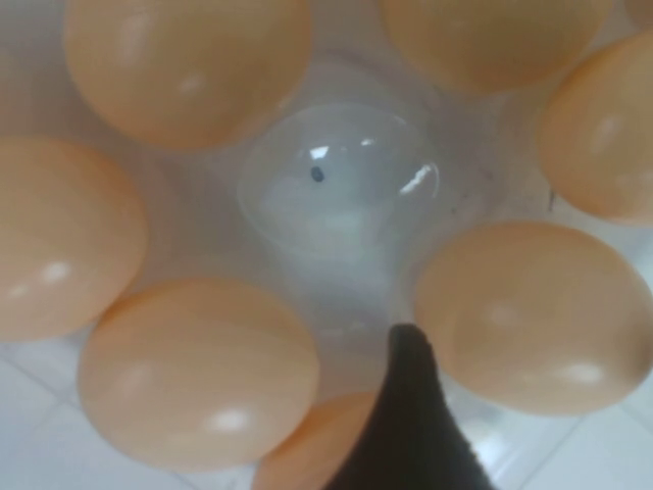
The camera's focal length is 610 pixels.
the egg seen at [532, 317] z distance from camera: 12.4 centimeters
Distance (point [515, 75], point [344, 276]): 6.6 centimeters
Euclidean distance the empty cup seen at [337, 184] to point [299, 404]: 5.6 centimeters
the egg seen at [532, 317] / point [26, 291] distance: 9.9 centimeters
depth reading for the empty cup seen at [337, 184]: 15.7 centimeters
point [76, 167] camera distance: 12.5 centimeters
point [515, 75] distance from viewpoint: 12.2 centimeters
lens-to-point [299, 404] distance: 13.6 centimeters
